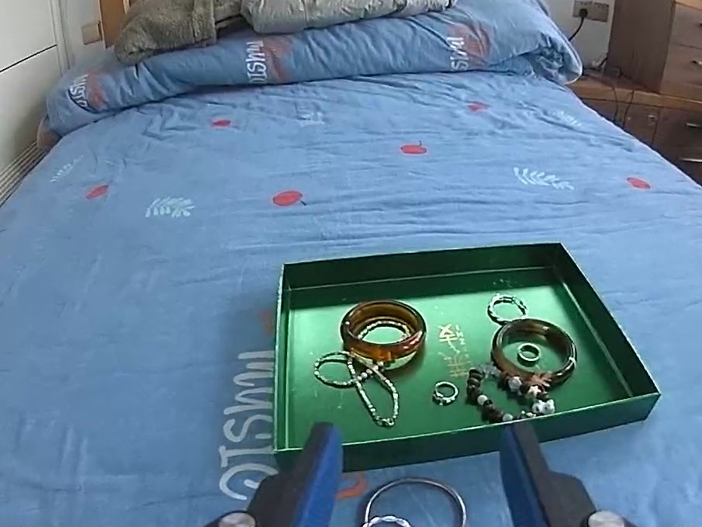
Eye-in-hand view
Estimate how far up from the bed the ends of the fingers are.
~197 mm
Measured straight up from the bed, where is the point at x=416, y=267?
~16 mm
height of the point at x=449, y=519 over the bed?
~0 mm
